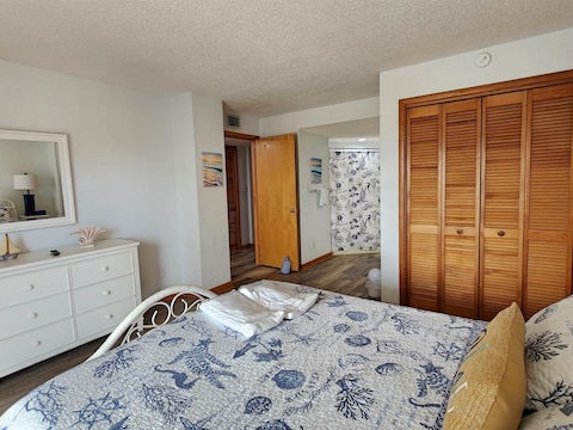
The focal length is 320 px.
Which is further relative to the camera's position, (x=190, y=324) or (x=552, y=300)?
(x=552, y=300)

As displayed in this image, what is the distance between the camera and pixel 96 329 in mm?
2608

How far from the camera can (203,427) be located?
941mm

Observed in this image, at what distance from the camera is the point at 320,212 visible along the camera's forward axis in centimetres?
532

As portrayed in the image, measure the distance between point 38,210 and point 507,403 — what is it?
3282 millimetres

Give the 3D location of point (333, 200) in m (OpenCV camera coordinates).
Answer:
(0.83, -0.27, 5.69)

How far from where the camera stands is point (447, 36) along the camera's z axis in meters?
2.38

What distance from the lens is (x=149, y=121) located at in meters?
3.48

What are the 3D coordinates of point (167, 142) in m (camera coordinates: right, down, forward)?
(-1.38, -0.84, 3.65)

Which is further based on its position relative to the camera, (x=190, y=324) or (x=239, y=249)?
(x=239, y=249)

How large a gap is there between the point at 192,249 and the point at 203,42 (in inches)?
88.1

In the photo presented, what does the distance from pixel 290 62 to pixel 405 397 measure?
257 centimetres

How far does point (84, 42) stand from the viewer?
2203 millimetres

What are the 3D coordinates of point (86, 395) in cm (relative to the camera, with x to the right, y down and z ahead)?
(-69, 62, 108)

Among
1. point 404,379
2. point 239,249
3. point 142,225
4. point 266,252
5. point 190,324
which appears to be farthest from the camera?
point 239,249

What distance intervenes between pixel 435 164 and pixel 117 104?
3145mm

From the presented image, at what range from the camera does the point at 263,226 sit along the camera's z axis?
16.8 ft

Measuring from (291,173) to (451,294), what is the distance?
2574 millimetres

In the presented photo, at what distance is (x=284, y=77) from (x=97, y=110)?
6.06ft

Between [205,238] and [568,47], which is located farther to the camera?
[205,238]

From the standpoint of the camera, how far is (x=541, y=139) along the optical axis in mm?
2522

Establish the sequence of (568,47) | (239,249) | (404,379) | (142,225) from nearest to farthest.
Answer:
(404,379) → (568,47) → (142,225) → (239,249)

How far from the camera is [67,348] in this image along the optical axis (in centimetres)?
243
